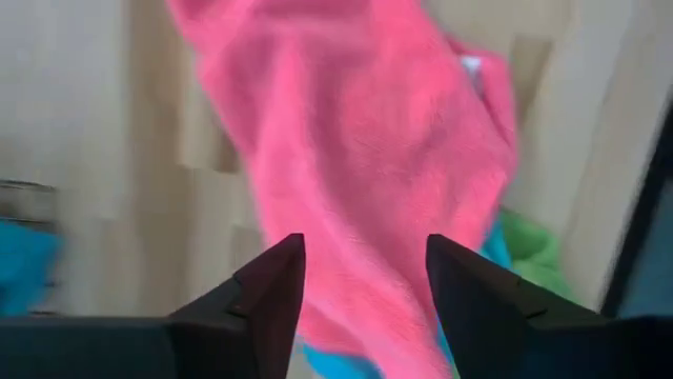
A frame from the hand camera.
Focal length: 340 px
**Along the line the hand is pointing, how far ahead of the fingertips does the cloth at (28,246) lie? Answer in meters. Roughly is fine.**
0.11 m.

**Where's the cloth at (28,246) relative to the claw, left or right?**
Left.

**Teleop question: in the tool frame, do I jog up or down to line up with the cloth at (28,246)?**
Down.

